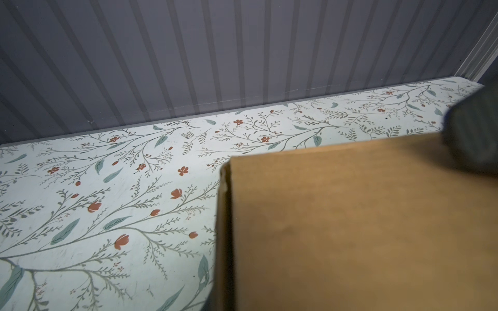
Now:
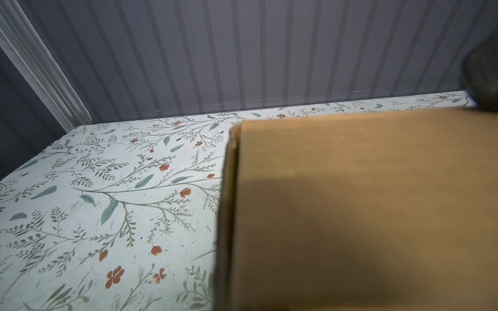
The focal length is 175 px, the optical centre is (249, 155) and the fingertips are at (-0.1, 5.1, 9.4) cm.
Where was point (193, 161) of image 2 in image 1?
[134, 193]
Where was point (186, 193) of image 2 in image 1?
[122, 243]
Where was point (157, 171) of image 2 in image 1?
[84, 213]
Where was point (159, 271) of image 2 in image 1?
out of view
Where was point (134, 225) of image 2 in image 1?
[46, 305]
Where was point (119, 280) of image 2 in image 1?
out of view
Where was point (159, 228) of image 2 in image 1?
[83, 304]
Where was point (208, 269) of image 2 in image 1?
out of view
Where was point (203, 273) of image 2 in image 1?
out of view
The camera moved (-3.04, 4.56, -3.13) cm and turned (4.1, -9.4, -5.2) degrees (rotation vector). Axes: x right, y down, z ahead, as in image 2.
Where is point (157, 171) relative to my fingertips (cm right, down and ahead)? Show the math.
In image 1: (84, 213)
Lens distortion: small
Corrected for the turn = (84, 213) rotated by (-4.1, 9.4, 5.2) degrees = (124, 206)
Disparity in y = 206 − 171 = 35 px
Pixels from centre = 206 − 155 = 51 px
Depth = (focal length × move down − pixels from centre × move ahead) / disparity = (175 × 4.56 − 51 × (-3.13)) / 35 = (798 − (-159.63)) / 35 = 957.63 / 35 = 27.4 cm
Right of the camera ≈ -14.4 cm
Down from the camera ≈ 2.3 cm
From the fingertips = (right, down, depth) − fingertips = (-14.4, 2.3, 27.4) − (-0.1, 5.1, 9.4) = (-14.3, -2.8, 18.0) cm
Would closing now pinch that exact spot? no
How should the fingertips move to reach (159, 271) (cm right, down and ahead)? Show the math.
In image 1: out of view, so can't triangulate
Depth ≈ 17.0 cm
Right of the camera ≈ -8.7 cm
Down from the camera ≈ 10.5 cm
From the fingertips = (right, down, depth) − fingertips = (-8.7, 10.5, 17.0) − (-0.1, 5.1, 9.4) = (-8.6, 5.4, 7.6) cm
Would closing now pinch that exact spot? no
